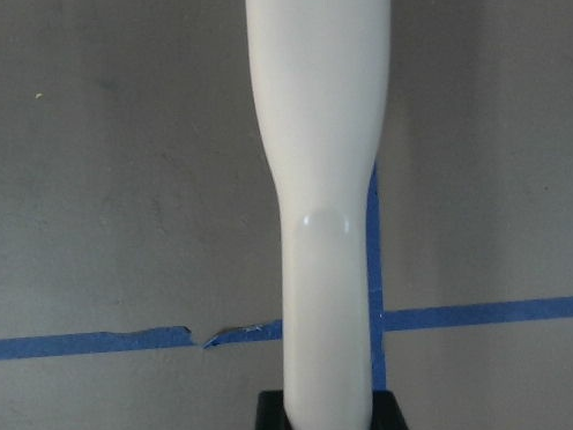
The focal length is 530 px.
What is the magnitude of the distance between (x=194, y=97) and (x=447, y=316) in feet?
0.489

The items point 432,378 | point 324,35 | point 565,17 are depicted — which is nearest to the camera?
point 324,35

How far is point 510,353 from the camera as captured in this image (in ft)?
0.811

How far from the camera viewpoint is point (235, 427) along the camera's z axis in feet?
0.828

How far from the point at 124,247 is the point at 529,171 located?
0.182 m

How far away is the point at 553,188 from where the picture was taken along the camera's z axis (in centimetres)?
23.5

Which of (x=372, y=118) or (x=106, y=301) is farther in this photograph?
(x=106, y=301)

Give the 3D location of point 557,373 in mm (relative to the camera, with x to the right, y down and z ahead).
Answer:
(128, 75, 249)

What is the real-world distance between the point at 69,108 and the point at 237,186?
0.078 metres

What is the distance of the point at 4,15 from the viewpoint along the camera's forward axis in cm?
22.2

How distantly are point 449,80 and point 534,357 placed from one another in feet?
0.440

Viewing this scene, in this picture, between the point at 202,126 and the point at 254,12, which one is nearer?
the point at 254,12

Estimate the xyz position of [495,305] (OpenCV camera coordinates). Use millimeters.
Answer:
(96, 42, 243)

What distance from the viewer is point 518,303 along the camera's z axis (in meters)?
0.243

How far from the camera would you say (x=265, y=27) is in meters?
0.145

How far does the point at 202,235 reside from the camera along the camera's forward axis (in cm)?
23.7

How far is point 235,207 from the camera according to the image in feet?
0.772

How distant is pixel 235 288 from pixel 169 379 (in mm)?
54

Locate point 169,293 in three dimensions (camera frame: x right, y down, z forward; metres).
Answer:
(-0.053, 0.035, 0.241)

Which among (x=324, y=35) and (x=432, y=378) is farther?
(x=432, y=378)

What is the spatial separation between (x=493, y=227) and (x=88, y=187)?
18.0 centimetres

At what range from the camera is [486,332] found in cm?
24.5

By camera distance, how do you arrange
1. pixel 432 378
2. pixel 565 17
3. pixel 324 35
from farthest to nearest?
pixel 432 378 > pixel 565 17 > pixel 324 35
